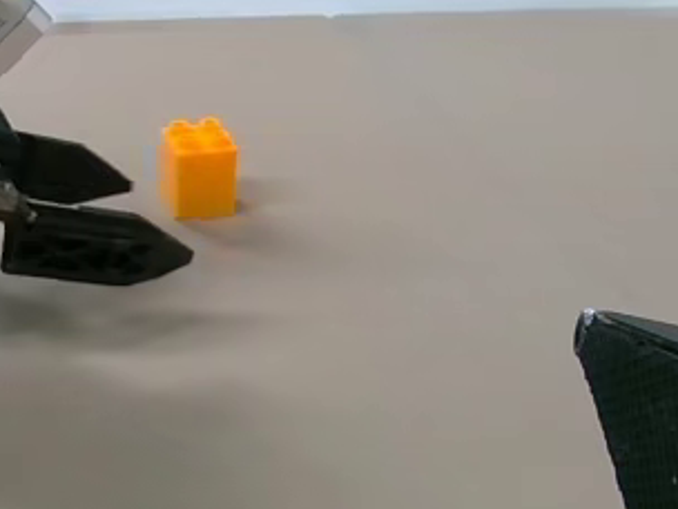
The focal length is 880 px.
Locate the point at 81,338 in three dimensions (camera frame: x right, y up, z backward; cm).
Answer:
(-10.3, -3.4, -34.6)

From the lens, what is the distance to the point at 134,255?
340mm

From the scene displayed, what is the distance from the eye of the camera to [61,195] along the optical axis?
35.9 cm

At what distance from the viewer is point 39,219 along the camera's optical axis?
31.3cm

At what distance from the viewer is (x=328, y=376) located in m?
0.347

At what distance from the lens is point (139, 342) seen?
35.0 centimetres

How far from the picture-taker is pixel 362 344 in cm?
36.7

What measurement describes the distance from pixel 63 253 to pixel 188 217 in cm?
10.7

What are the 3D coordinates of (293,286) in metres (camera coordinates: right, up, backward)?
(-0.021, -0.014, -0.397)

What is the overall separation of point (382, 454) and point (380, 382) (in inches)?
1.50

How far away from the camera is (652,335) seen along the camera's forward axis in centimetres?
9.1

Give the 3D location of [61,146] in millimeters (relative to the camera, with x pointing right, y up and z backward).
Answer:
(-113, 44, -348)

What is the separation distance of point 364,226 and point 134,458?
0.193m

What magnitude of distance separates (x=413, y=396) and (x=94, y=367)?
0.400ft

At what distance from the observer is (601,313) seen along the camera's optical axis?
0.326 ft

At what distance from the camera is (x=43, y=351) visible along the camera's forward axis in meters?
0.336
